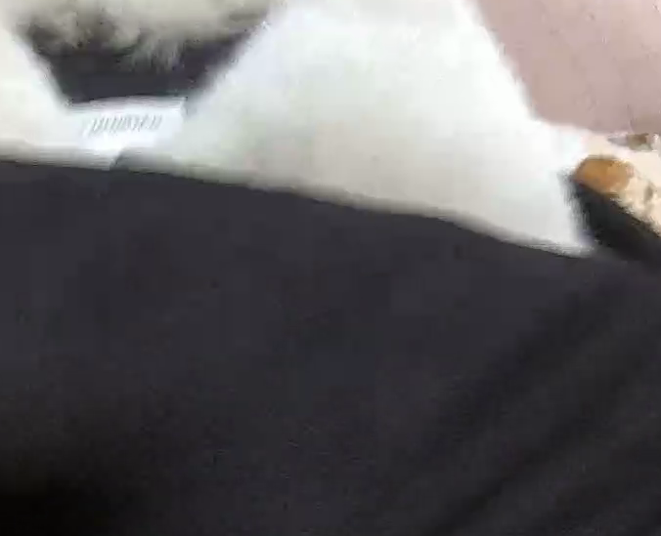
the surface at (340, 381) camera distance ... 11.6 centimetres
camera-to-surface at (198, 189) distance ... 14.0 centimetres
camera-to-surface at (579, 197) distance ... 25.9 centimetres
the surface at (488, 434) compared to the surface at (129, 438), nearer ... the surface at (129, 438)
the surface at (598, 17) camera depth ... 41.2 centimetres
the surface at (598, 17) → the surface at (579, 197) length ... 25.0 centimetres
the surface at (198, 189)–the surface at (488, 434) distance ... 8.5 centimetres
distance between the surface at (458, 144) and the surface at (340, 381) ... 11.2 centimetres
